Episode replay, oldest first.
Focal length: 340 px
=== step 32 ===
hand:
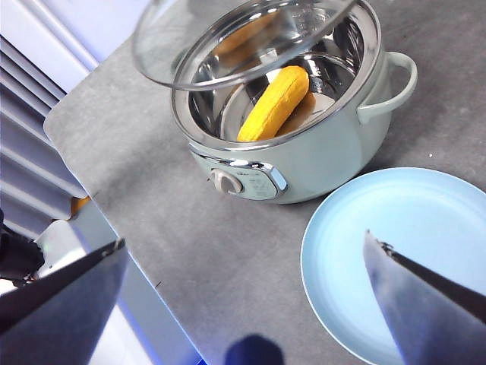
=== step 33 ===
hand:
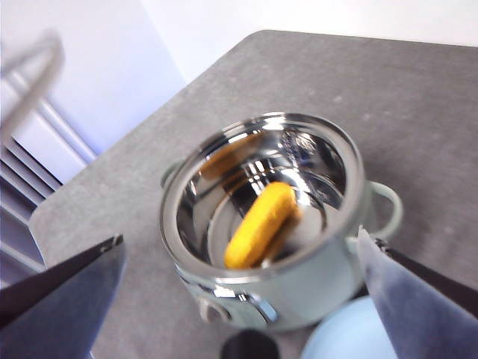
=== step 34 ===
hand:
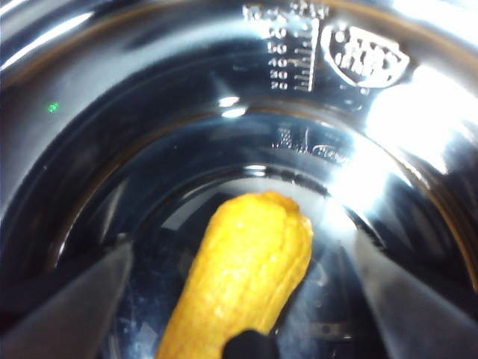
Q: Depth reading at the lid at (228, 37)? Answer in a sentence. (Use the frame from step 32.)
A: The lid at (228, 37) sits about 441 mm away.
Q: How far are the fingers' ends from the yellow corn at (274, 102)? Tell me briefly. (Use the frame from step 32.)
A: Around 301 mm to the yellow corn at (274, 102).
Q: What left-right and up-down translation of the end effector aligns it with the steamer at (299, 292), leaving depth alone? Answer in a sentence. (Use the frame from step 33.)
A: I'd say 52 mm to the right and 144 mm down.
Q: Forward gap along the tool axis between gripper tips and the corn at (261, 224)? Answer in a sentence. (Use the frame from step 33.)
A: The corn at (261, 224) is 239 mm ahead.
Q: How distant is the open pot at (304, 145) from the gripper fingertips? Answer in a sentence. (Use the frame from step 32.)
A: The fingertips are 202 mm from the open pot at (304, 145).
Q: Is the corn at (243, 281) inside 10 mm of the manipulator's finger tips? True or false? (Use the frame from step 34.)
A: false
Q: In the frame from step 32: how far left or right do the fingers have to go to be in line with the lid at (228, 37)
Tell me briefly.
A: Probably 26 mm to the left.
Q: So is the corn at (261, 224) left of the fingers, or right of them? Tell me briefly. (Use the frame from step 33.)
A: From what I can see, right.
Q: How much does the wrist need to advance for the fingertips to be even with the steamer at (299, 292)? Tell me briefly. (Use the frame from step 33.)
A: Around 143 mm to go.
